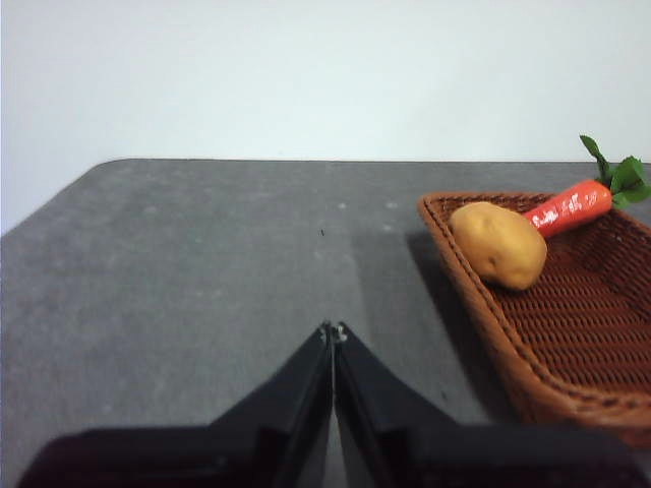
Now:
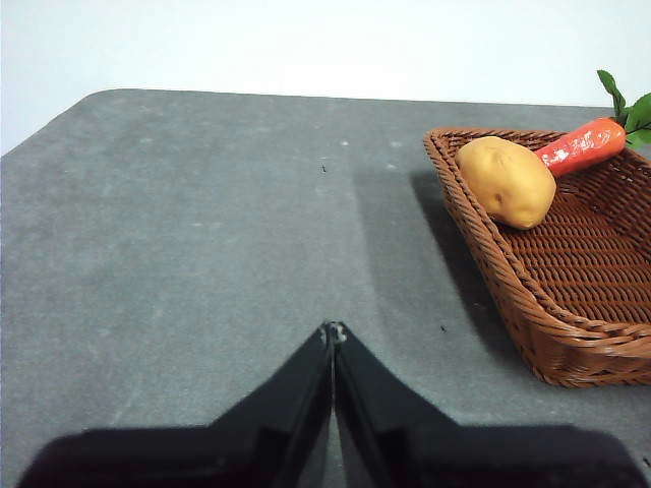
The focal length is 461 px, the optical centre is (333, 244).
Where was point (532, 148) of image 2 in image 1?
[522, 210]
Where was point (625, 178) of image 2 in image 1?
[615, 236]
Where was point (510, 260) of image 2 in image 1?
[505, 329]
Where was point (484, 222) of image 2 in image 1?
[478, 289]
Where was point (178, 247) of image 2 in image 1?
[180, 317]
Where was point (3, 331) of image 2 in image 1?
[7, 410]
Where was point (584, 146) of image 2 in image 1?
[572, 208]
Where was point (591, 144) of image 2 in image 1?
[579, 206]
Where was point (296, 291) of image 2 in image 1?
hidden
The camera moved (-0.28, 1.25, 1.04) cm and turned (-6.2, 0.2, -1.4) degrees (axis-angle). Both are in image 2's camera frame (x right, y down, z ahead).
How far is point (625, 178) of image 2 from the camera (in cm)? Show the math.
Same point in image 1: (615, 236)
Lens distortion: small
Corrected for the turn = (615, 236) rotated by (6.2, -0.2, 1.4) degrees = (615, 193)
Disparity in y = 193 - 178 = 15 px
Pixels from centre = 193 - 244 = -51 px
Depth = (focal length * move down - pixels from centre * move ahead) / disparity = (461 * 1.25 - (-51) * 1.04) / 15 = (576.25 - (-53.04)) / 15 = 629.29 / 15 = 42.0 cm
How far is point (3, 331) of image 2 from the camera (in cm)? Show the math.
Same point in image 1: (7, 410)
Lens distortion: small
Corrected for the turn = (7, 410) rotated by (6.2, -0.2, 1.4) degrees = (12, 348)
Disparity in y = 348 - 331 = 17 px
Pixels from centre = 348 - 244 = 104 px
Depth = (focal length * move down - pixels from centre * move ahead) / disparity = (461 * 1.25 - 104 * 1.04) / 17 = (576.25 - 108.16) / 17 = 468.09 / 17 = 27.5 cm
